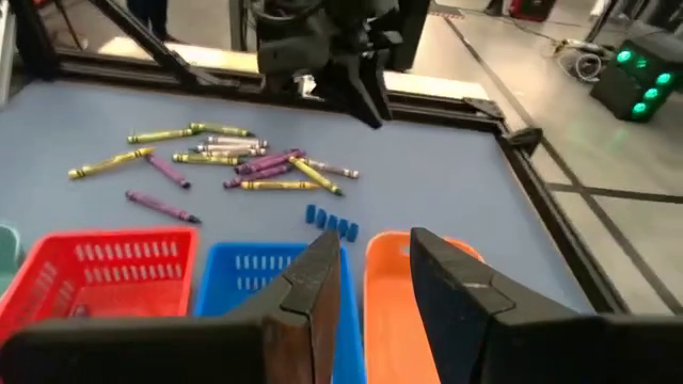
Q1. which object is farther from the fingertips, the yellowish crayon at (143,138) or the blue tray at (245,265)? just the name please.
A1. the yellowish crayon

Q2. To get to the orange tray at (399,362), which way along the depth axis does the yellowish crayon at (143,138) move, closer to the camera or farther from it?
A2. closer

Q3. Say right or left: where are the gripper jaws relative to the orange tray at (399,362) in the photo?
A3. left

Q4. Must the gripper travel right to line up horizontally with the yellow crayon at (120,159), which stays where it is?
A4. no

